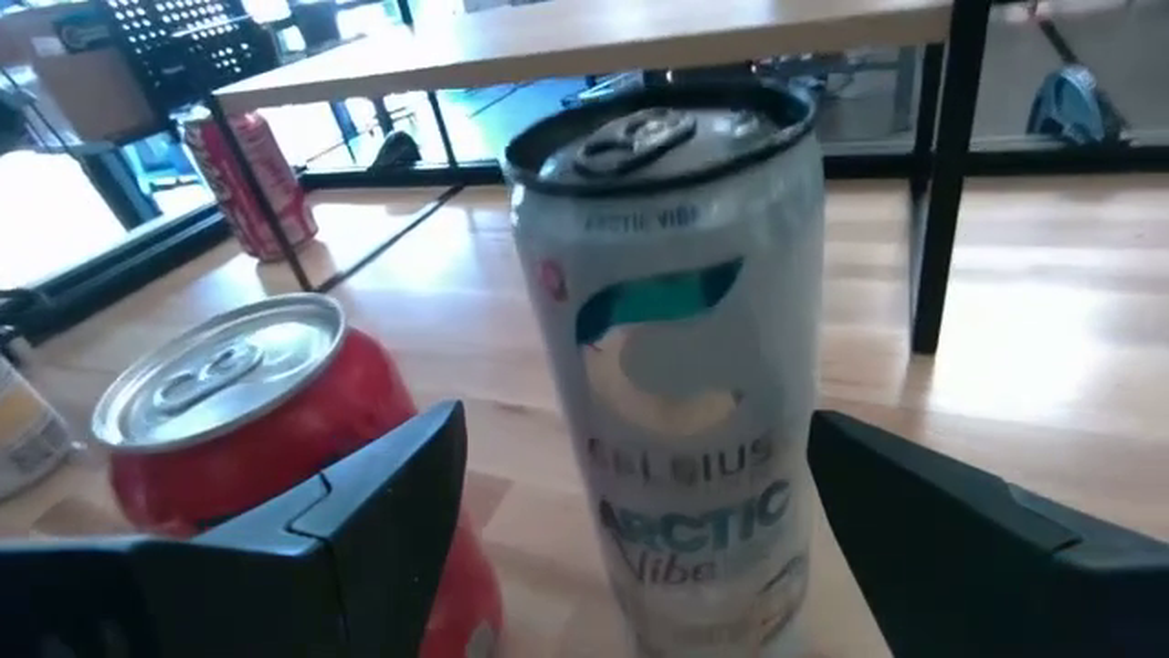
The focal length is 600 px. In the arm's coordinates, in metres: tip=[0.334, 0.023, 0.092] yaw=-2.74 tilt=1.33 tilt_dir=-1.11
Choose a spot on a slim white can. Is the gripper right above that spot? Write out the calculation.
Slim white can: pixel (680, 368)
Going straight down, the gripper lands at: (653, 430)
Offset right in the picture ~ 0.007 m
Offset up in the picture ~ 0.001 m
Picture right, in the arm's axes = (cos(yaw), sin(yaw)) = (cos(-2.74), sin(-2.74)) = (-0.920, -0.391)
Picture up, in the arm's axes = (-sin(yaw), cos(yaw)) = (0.391, -0.920)
Move = offset right * picture right + offset up * picture up = 0.007 * (-0.920, -0.391) + 0.001 * (0.391, -0.920) = (-0.006, -0.004) m
Target = tip + move = (0.334, 0.023) + (-0.006, -0.004) = (0.328, 0.019) m
Distance to move = sqrt((-0.006)**2 + (-0.004)**2) = 0.007 m
Lined up (within 0.02 m)? 0.007 < 0.02, so yes
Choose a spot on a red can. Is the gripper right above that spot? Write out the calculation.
Red can: pixel (276, 439)
Going straight down, the gripper lands at: (653, 430)
Offset right in the picture ~ -0.074 m
Offset up in the picture ~ 0.004 m
Picture right, in the arm's axes = (cos(yaw), sin(yaw)) = (cos(-2.74), sin(-2.74)) = (-0.920, -0.391)
Picture up, in the arm's axes = (-sin(yaw), cos(yaw)) = (0.391, -0.920)
Move = offset right * picture right + offset up * picture up = -0.074 * (-0.920, -0.391) + 0.004 * (0.391, -0.920) = (0.070, 0.025) m
Target = tip + move = (0.334, 0.023) + (0.070, 0.025) = (0.404, 0.048) m
Distance to move = sqrt(0.070**2 + 0.025**2) = 0.074 m
Lined up (within 0.02 m)? 0.074 >= 0.02, so no
